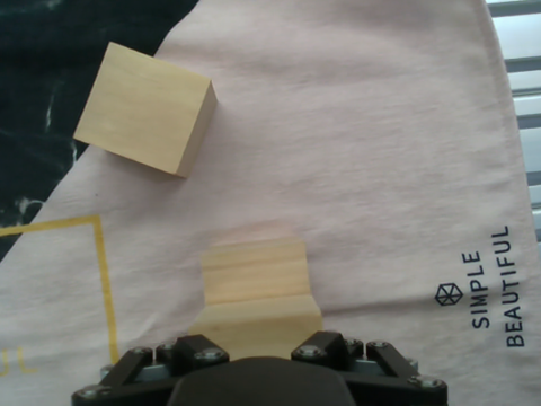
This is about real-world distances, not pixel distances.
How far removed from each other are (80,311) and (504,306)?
0.934 feet

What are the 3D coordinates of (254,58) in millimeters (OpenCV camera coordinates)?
(-11, -98, 346)

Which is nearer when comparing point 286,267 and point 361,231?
point 286,267

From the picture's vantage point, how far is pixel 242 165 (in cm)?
34.6

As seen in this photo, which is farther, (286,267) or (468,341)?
(468,341)

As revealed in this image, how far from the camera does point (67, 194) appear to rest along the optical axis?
34.1cm

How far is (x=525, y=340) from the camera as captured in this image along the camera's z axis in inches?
13.65

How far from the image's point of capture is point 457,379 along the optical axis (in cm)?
34.9

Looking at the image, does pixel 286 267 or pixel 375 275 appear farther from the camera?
pixel 375 275

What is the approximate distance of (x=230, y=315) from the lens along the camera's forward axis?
0.723 feet

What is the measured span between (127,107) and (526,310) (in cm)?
28.8

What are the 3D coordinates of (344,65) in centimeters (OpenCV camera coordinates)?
(5.0, -9.4, 34.8)

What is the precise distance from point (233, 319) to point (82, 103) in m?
0.203

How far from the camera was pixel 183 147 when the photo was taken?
28.7 centimetres

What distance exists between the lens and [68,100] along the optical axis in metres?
0.342

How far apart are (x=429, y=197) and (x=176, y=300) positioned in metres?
0.186

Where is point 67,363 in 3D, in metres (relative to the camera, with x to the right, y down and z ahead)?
(-0.135, 0.106, 0.340)

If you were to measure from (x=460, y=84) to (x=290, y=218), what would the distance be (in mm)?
147

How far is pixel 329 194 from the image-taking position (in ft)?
1.141

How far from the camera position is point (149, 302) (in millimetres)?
343

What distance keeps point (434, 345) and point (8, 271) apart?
0.290m
